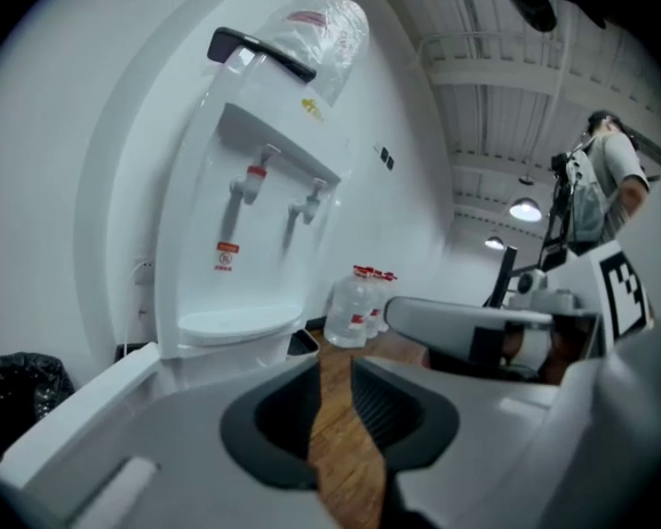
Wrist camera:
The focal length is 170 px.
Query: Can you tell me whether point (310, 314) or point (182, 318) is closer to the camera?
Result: point (182, 318)
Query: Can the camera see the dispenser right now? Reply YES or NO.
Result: YES.
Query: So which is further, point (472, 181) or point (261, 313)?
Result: point (472, 181)
